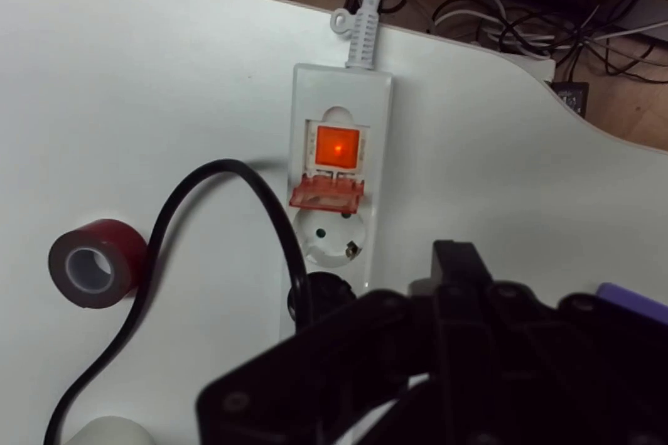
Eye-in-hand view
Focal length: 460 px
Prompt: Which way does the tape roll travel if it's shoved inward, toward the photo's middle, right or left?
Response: Right

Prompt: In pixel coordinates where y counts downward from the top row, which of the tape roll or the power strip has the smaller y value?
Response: The power strip

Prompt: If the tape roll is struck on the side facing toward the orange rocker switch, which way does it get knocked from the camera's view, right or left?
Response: Left

